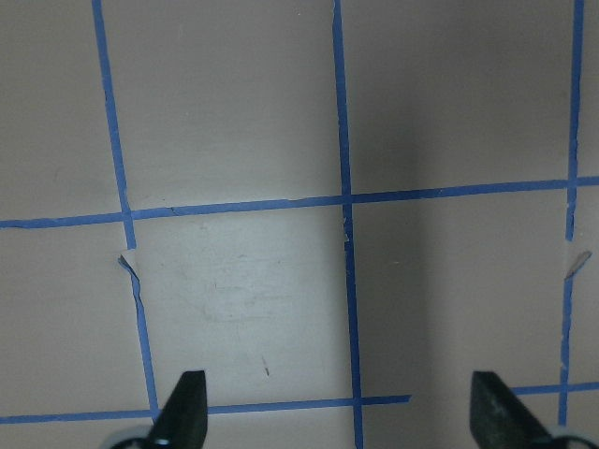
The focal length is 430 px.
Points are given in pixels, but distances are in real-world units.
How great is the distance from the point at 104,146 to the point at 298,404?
36.6cm

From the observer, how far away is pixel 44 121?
0.46 m

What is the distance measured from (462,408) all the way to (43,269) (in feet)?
1.67

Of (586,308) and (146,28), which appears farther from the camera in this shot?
(586,308)

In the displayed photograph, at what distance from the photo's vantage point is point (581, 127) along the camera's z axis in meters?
0.45

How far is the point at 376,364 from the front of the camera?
0.50 m

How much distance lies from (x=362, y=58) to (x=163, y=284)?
0.33 m

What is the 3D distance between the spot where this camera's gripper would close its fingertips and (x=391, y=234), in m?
0.33

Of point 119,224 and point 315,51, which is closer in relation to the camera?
point 315,51

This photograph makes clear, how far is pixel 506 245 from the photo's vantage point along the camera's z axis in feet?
1.56

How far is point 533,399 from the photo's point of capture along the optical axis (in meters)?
0.51

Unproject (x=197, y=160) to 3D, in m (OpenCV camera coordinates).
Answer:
(-0.114, -0.068, 0.465)

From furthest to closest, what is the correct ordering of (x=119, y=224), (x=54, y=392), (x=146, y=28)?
(x=54, y=392)
(x=119, y=224)
(x=146, y=28)

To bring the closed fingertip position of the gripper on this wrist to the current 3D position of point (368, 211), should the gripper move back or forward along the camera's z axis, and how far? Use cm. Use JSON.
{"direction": "forward", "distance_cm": 31.2}

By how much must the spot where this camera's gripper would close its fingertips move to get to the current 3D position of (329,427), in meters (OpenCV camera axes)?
(0.020, 0.185, 0.357)

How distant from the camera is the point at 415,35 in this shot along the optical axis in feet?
1.44

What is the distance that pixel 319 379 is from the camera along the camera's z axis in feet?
1.66

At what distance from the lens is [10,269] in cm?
48.8

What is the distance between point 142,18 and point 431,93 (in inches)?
12.07

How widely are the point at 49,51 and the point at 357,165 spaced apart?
34.2 cm

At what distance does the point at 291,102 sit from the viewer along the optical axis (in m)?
0.45

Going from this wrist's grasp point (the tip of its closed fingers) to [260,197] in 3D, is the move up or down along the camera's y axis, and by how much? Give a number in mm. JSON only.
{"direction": "up", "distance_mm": 87}

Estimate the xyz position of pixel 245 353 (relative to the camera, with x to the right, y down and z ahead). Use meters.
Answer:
(-0.067, 0.150, 0.503)

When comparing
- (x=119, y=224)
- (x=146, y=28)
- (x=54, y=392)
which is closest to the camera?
(x=146, y=28)

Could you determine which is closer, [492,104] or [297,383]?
[492,104]

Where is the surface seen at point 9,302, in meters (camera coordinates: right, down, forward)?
(-0.337, 0.091, 0.495)

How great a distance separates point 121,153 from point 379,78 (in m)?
0.28
